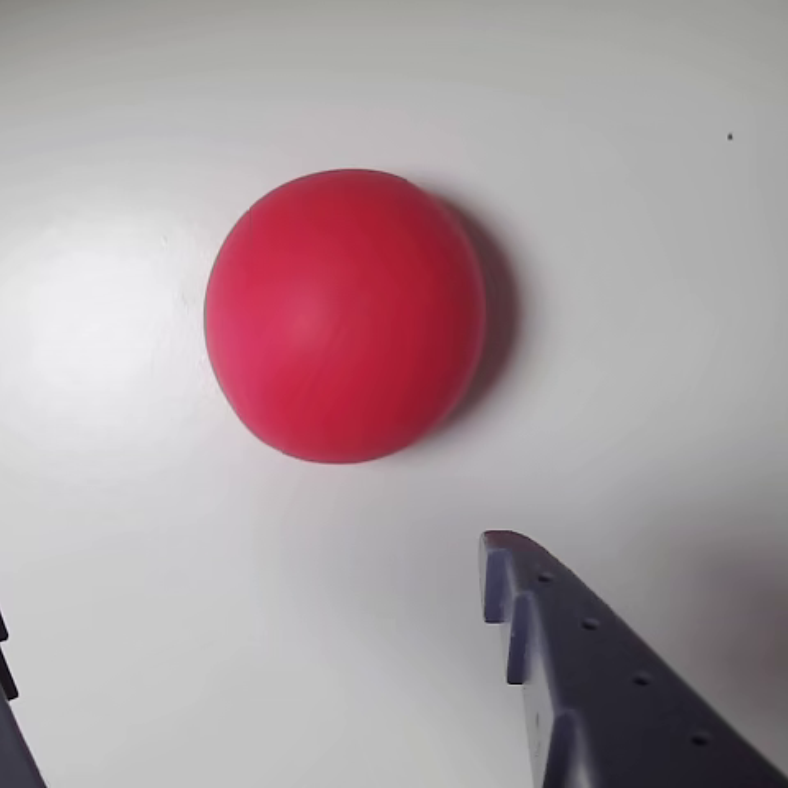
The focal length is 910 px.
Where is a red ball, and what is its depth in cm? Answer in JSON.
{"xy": [345, 304], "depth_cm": 16.1}
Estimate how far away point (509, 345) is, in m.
0.213
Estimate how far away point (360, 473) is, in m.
0.213
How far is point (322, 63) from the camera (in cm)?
21.3
